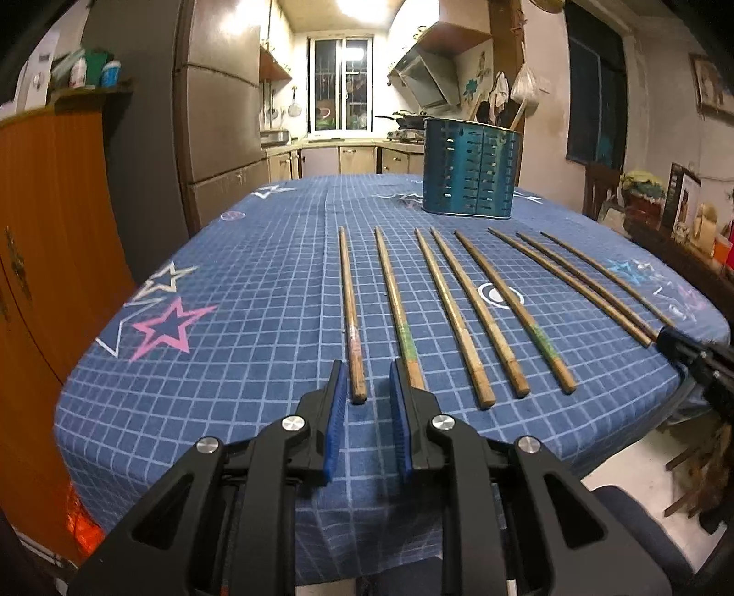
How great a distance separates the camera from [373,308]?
7.12 inches

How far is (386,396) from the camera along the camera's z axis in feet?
0.401

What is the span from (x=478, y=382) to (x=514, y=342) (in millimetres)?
48

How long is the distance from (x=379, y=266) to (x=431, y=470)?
189 millimetres

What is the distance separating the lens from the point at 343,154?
2625 mm

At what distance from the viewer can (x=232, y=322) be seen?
168mm

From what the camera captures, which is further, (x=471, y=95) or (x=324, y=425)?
(x=471, y=95)

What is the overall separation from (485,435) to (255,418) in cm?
9.8

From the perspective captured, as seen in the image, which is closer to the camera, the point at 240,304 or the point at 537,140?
the point at 240,304

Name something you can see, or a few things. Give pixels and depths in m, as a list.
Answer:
- teal slotted utensil holder [470,172]: 0.342 m
- blue checked tabletop [257,284]: 0.209 m

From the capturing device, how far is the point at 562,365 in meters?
0.124

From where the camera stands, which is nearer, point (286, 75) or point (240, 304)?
point (240, 304)

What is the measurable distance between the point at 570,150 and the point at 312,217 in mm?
1770

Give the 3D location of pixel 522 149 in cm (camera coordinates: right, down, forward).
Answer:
(82.3, -82.2, 117.1)

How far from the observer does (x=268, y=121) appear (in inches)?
102.96

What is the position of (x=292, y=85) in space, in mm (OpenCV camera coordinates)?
(-872, -2527, 2456)

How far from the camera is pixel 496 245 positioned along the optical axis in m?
0.280

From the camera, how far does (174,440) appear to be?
0.093 meters
